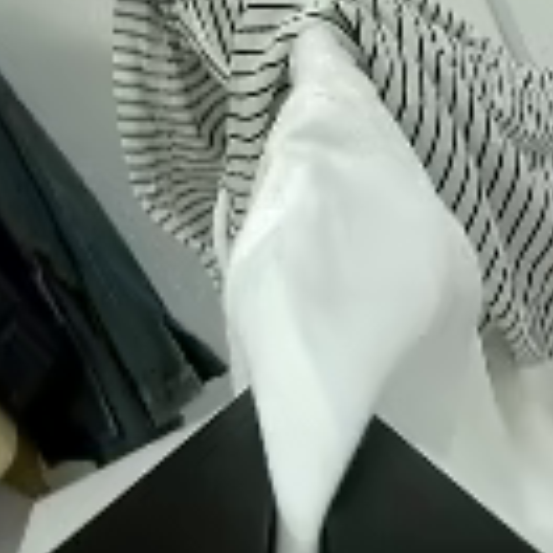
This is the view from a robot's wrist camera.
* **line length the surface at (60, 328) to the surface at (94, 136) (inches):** 9.5
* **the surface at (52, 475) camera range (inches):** 51.7
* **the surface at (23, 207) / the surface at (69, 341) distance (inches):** 7.1
